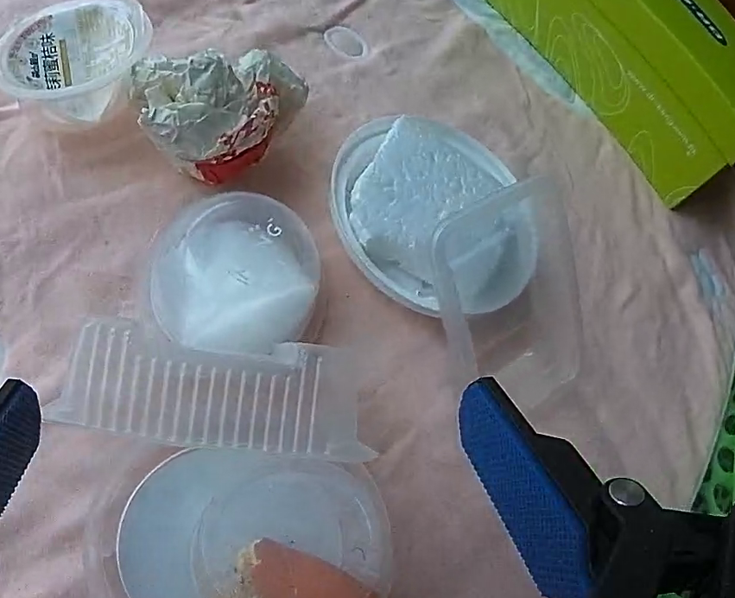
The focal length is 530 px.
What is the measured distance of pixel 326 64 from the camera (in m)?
0.253

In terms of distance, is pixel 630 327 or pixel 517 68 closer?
pixel 630 327

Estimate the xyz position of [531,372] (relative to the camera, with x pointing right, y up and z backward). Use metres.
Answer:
(0.073, -0.033, -0.226)

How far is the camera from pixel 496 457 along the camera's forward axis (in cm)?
10.4

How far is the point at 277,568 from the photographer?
0.144 metres

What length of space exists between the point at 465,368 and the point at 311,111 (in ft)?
0.440

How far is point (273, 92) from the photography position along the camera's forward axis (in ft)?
0.583

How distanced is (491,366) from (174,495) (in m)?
0.133

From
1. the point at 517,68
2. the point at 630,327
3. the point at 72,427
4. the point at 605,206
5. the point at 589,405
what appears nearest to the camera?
the point at 72,427

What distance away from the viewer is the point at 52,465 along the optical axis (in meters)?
0.145

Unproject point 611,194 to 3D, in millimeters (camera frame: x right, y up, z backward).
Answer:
(151, 57, -295)

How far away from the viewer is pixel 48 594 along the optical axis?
129mm

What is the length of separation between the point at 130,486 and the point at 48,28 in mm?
186

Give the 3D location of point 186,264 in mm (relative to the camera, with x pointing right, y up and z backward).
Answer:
(-57, 11, -161)

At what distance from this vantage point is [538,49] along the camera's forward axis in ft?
1.086

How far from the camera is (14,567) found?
0.420 ft

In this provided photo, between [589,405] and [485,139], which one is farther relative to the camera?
[485,139]

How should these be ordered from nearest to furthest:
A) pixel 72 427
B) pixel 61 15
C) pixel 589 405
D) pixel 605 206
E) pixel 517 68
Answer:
pixel 72 427 < pixel 61 15 < pixel 589 405 < pixel 605 206 < pixel 517 68

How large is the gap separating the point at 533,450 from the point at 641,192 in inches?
10.97

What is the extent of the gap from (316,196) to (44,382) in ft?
0.429

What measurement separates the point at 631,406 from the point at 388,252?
0.503ft

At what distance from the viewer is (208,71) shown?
0.164 metres

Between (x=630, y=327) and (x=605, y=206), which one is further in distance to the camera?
(x=605, y=206)
